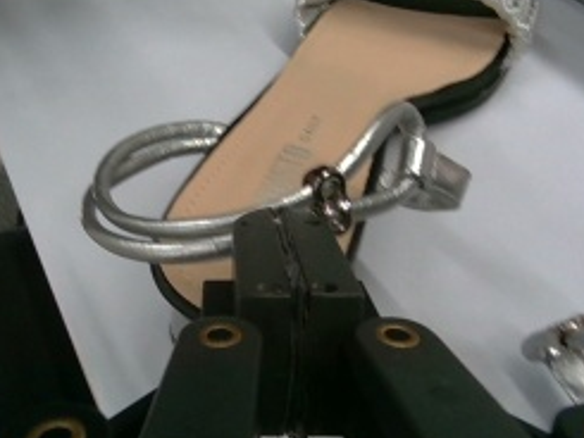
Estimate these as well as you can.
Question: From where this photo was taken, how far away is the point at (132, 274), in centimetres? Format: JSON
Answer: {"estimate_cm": 19}

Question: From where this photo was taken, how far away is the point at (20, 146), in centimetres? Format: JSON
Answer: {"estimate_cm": 22}

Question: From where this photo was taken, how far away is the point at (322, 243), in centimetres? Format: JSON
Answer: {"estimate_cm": 10}

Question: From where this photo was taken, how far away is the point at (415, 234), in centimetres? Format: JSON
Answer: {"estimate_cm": 20}

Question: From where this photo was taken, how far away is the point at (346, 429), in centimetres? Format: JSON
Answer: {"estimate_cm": 8}

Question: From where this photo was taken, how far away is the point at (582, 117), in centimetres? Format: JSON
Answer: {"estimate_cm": 23}

